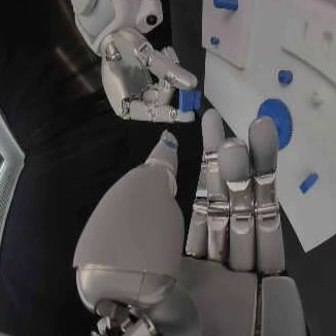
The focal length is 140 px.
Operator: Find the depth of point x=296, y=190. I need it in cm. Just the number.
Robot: 13.5
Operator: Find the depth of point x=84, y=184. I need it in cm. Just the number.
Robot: 86.4
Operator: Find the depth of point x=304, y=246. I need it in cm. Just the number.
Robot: 11.9
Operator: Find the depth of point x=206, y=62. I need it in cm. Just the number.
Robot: 30.8
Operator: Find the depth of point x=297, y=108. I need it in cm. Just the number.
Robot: 12.0
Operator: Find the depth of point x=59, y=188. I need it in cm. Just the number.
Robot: 85.6
